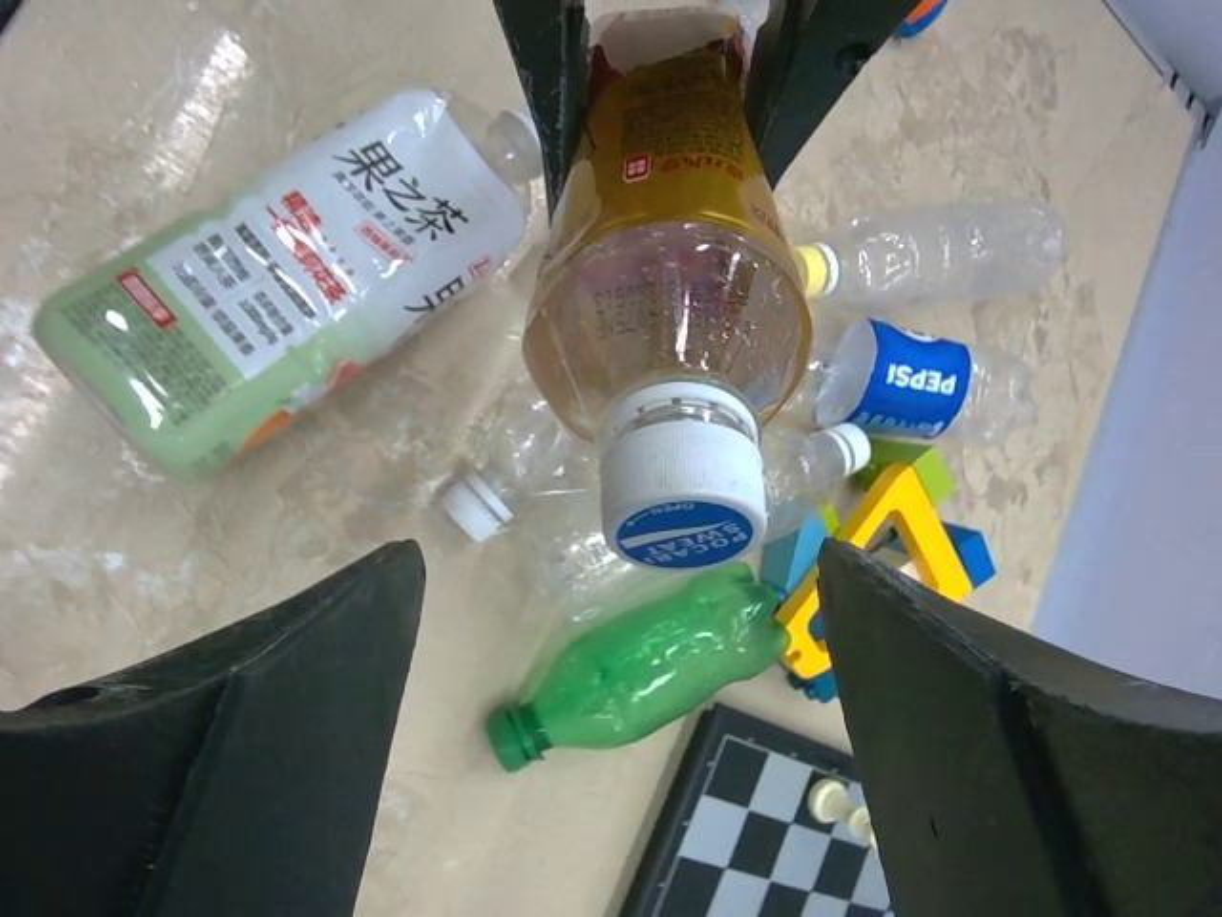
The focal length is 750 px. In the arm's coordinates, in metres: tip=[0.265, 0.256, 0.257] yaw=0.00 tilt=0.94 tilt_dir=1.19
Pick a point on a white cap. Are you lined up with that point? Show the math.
White cap: at (684, 505)
Where the gripper would land if lowered straight down: (619, 560)
Gap right in the picture ~ 0.000 m
Gap up in the picture ~ 0.013 m
Picture right, in the arm's axes = (cos(yaw), sin(yaw)) = (cos(0.00), sin(0.00)) = (1.000, 0.000)
Picture up, in the arm's axes = (-sin(yaw), cos(yaw)) = (0.000, 1.000)
Move = gap right * picture right + gap up * picture up = 0.000 * (1.000, 0.000) + 0.013 * (0.000, 1.000) = (0.000, 0.013) m
New position = tip + move = (0.265, 0.256) + (0.000, 0.013) = (0.265, 0.269) m
Length of the move = sqrt(0.000**2 + 0.013**2) = 0.013 m
Lined up (within 0.02 m)? 0.013 < 0.02, so yes
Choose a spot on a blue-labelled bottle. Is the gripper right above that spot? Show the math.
Blue-labelled bottle: at (902, 383)
Where the gripper would land if lowered straight down: (619, 560)
Gap right in the picture ~ 0.278 m
Gap up in the picture ~ 0.060 m
Picture right, in the arm's axes = (cos(yaw), sin(yaw)) = (cos(0.00), sin(0.00)) = (1.000, 0.000)
Picture up, in the arm's axes = (-sin(yaw), cos(yaw)) = (0.000, 1.000)
Move = gap right * picture right + gap up * picture up = 0.278 * (1.000, 0.000) + 0.060 * (0.000, 1.000) = (0.278, 0.060) m
New position = tip + move = (0.265, 0.256) + (0.278, 0.060) = (0.543, 0.316) m
Length of the move = sqrt(0.278**2 + 0.060**2) = 0.284 m
Lined up (within 0.02 m)? 0.284 >= 0.02, so no
